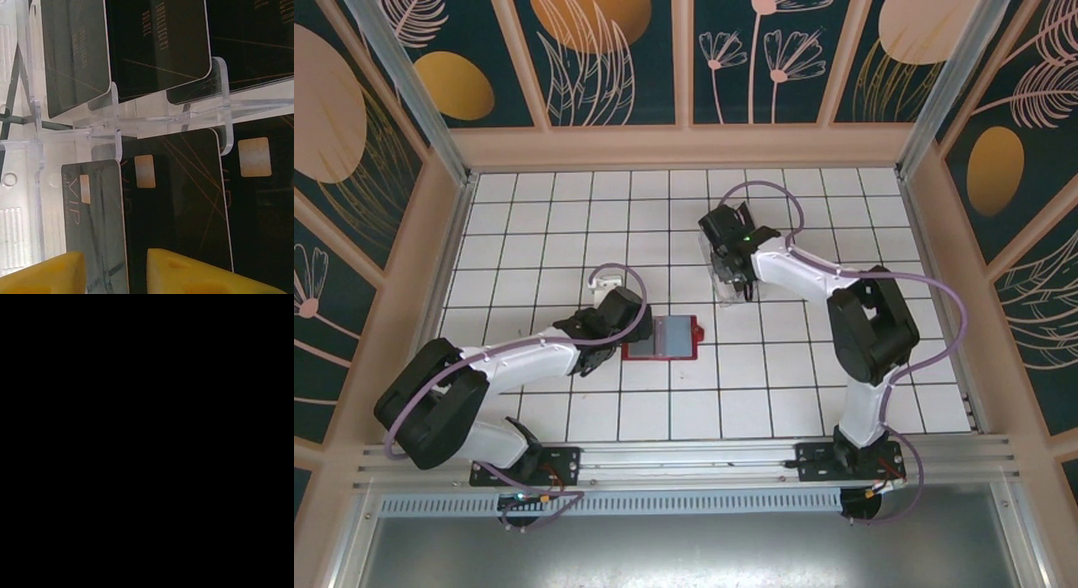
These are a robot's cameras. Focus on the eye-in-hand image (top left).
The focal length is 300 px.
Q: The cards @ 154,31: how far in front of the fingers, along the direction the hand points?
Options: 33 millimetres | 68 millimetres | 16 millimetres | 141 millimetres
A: 33 millimetres
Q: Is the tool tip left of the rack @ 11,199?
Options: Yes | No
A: No
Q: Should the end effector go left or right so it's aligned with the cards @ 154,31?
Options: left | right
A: right
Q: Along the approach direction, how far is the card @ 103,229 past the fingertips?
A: 20 millimetres.
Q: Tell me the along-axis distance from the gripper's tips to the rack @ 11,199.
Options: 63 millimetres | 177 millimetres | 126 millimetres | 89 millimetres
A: 63 millimetres
